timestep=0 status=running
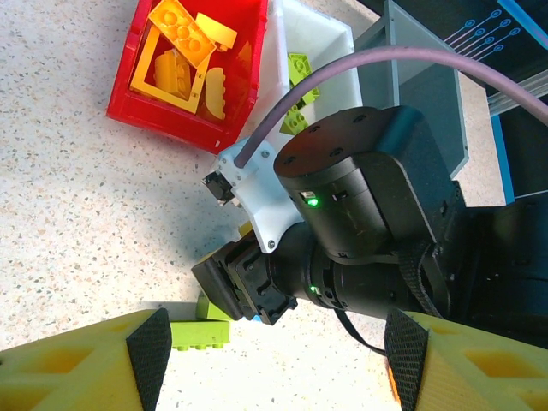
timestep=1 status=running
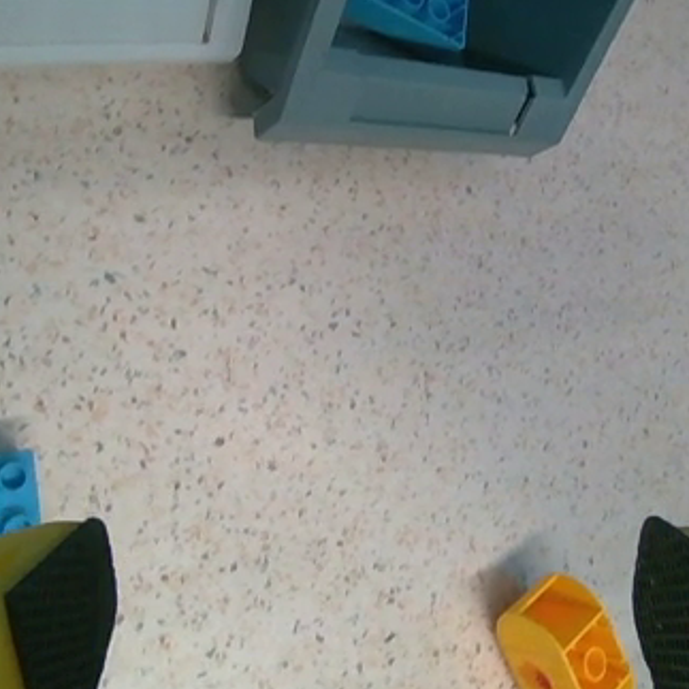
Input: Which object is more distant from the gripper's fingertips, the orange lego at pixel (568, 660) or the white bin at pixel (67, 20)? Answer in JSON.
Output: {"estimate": "orange lego"}
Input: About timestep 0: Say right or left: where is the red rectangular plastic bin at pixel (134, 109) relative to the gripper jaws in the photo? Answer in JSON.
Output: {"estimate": "left"}
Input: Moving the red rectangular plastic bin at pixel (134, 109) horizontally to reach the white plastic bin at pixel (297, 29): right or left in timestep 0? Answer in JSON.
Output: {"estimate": "right"}
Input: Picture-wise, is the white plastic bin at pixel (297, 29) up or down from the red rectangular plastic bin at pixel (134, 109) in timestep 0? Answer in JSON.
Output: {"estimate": "up"}
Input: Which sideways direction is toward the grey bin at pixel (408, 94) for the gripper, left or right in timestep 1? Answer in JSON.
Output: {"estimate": "right"}
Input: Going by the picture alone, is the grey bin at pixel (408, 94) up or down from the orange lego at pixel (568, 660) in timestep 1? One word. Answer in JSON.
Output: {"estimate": "up"}
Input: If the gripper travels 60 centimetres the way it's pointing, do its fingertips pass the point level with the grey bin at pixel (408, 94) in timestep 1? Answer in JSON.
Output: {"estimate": true}
